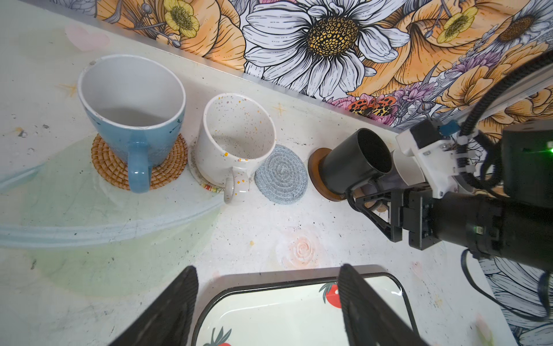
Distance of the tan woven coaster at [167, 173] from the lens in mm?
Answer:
263
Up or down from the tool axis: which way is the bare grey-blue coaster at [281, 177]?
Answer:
down
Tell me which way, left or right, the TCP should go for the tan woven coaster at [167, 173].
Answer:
left
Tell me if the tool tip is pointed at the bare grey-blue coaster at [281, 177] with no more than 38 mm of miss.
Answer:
No.
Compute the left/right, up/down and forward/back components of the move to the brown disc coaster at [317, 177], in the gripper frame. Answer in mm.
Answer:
right 96; down 98; forward 266
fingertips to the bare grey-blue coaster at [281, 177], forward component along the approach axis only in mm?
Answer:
237
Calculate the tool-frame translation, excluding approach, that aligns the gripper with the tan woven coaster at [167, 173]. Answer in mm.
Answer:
left 135; down 37
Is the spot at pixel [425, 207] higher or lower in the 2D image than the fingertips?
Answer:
Higher.
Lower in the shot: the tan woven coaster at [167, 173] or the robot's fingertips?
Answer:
The robot's fingertips.
